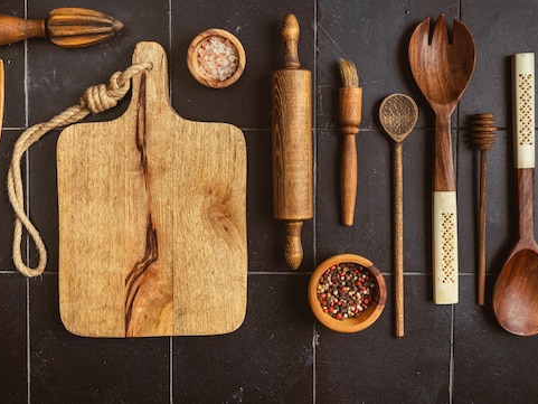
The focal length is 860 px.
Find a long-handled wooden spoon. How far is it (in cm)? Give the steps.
Location: (443, 97)
Opposite edges: (441, 15), (445, 303)
Span in pixels = sqrt((445 - 441)**2 + (303 - 15)**2) = 288 px
Actual span ~ 32.4 cm
Distance = focal length * actual span / span in pixels = 860 * 32.4 / 288 = 96.8 cm
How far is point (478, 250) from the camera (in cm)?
97.5
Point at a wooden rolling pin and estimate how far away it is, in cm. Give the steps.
Location: (293, 144)
Opposite edges: (291, 15), (293, 268)
Span in pixels = sqrt((293 - 291)**2 + (268 - 15)**2) = 253 px
Actual span ~ 27.6 cm
Distance = focal length * actual span / span in pixels = 860 * 27.6 / 253 = 93.8 cm
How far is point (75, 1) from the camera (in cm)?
97.2
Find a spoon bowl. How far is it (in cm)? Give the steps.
Location: (526, 291)
Opposite edges: (524, 335), (528, 240)
Span in pixels = sqrt((528 - 524)**2 + (335 - 240)**2) = 95 px
Actual span ~ 10.8 cm
Distance = focal length * actual span / span in pixels = 860 * 10.8 / 95 = 97.8 cm
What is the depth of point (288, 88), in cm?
93.4
